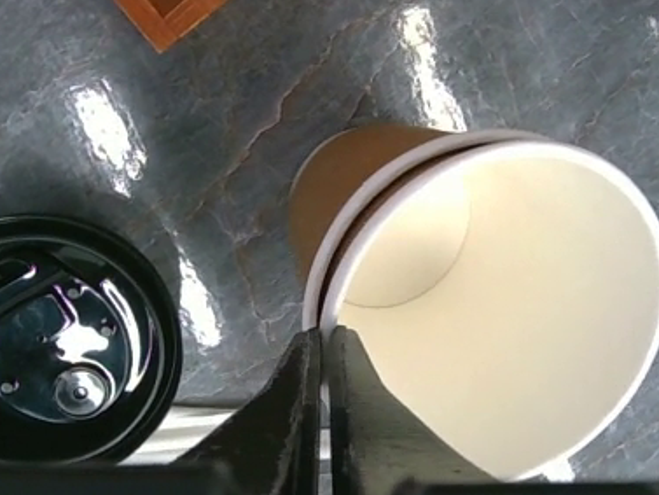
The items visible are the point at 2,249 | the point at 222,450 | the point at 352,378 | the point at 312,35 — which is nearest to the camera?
the point at 222,450

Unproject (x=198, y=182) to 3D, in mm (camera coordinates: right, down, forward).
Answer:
(-46, -23, 240)

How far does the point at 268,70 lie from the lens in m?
0.233

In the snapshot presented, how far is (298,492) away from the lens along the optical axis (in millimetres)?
68

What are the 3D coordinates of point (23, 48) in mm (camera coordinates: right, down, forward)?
(-96, -63, 215)

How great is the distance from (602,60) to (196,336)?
0.184 m

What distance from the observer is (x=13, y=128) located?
22.2 cm

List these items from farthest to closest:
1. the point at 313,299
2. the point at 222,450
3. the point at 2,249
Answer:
the point at 2,249
the point at 313,299
the point at 222,450

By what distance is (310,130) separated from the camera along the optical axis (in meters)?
0.242

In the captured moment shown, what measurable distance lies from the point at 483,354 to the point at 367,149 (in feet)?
0.232

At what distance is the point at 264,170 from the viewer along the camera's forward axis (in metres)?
0.243

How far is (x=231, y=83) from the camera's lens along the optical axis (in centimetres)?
23.2

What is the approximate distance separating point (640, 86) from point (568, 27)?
0.130ft

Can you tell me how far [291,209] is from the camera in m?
0.245

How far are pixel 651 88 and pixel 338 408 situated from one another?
22.2 cm

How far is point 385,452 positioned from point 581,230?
117 mm

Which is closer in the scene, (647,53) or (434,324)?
(434,324)

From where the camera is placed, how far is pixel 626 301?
17.4cm

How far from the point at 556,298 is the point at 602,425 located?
0.125 ft

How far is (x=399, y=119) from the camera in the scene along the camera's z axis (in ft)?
0.811

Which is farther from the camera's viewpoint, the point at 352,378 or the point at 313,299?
the point at 313,299

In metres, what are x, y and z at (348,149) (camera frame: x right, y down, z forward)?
(0.006, -0.031, 0.221)

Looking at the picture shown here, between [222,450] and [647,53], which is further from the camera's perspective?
[647,53]
